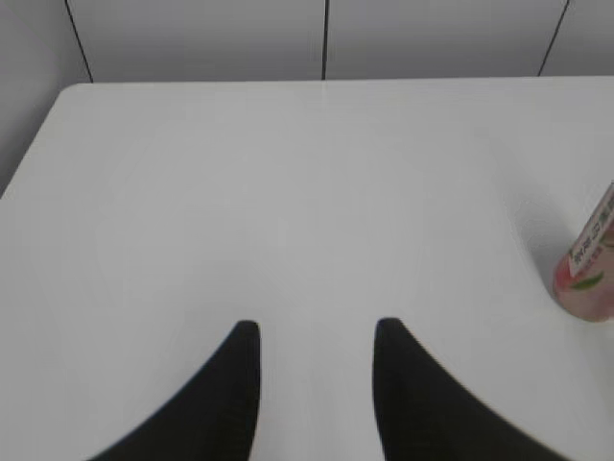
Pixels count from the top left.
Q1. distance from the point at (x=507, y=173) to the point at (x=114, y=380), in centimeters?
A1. Best guess: 41.4 centimeters.

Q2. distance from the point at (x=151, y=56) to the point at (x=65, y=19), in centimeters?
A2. Best guess: 10.4 centimeters.

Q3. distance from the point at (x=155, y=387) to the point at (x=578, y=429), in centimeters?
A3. Best guess: 28.8 centimeters.

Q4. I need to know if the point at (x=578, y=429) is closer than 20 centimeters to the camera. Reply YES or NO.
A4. NO

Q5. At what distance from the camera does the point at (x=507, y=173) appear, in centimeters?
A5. That's 49.6 centimeters.

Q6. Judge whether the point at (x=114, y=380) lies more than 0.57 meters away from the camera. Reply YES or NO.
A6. NO

